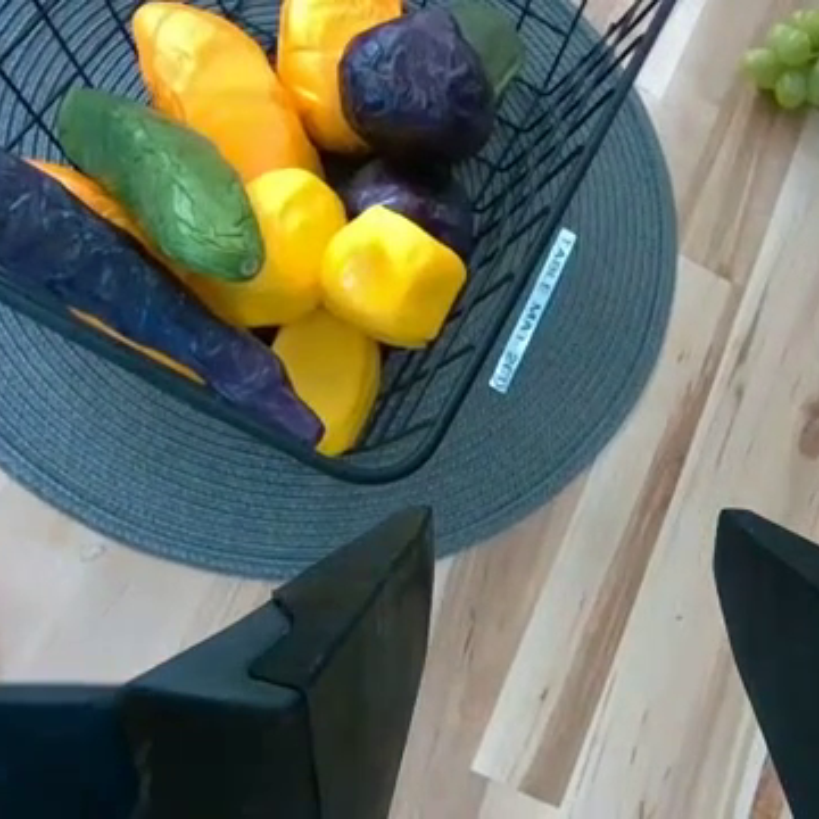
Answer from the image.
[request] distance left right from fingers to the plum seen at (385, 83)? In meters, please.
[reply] left: 0.064 meters
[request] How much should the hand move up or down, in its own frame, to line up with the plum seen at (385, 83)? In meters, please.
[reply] up: 0.080 meters
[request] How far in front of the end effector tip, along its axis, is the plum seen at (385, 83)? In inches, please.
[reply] 8.5 inches
